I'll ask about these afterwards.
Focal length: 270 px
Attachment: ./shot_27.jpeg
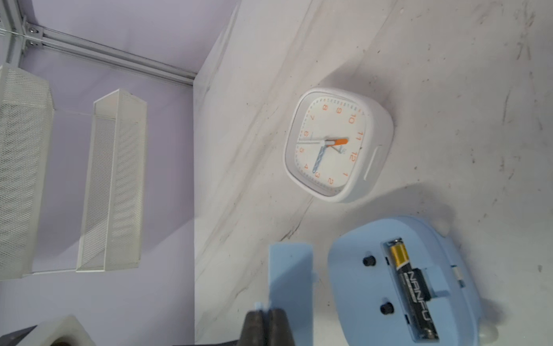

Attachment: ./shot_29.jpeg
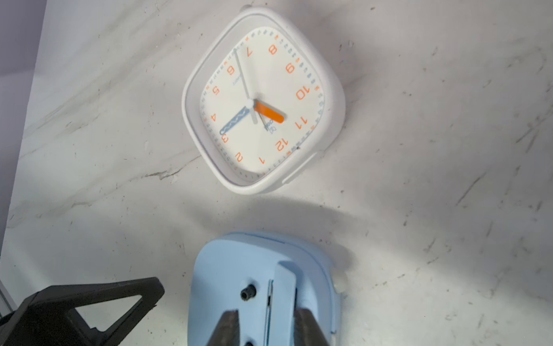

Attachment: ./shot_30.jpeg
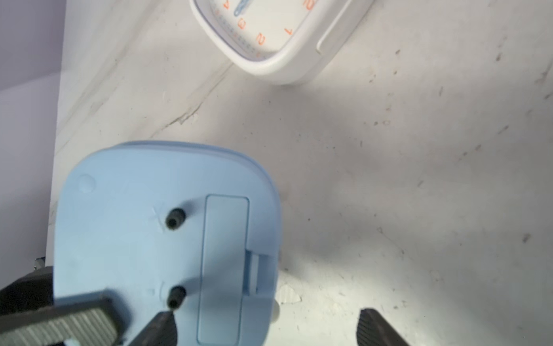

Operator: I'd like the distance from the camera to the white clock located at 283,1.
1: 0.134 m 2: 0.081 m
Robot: 1
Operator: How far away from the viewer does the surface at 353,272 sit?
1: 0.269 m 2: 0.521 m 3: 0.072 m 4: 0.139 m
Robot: 4
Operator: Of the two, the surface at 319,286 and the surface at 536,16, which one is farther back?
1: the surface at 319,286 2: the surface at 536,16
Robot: 1
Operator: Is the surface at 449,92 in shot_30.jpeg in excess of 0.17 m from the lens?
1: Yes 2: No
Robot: 2
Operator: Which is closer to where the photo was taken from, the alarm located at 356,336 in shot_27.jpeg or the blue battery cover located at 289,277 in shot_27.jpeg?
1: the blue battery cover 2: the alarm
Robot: 1
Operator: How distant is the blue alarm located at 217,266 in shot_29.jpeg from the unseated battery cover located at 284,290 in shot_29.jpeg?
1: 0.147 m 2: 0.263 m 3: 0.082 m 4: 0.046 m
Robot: 4
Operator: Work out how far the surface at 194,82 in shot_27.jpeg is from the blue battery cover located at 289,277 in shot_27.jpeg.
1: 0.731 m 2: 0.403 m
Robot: 1
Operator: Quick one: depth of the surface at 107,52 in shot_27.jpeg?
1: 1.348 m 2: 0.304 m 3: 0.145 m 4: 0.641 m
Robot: 4
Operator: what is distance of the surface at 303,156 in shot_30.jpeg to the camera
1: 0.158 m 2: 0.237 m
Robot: 1
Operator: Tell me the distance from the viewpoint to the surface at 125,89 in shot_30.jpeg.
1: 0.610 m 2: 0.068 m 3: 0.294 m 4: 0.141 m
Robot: 3
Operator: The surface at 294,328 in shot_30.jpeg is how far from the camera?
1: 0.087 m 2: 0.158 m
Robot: 2
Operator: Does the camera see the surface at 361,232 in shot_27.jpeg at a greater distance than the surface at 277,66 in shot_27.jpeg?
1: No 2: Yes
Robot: 1
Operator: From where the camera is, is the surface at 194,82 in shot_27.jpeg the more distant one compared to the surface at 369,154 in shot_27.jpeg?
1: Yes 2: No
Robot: 1
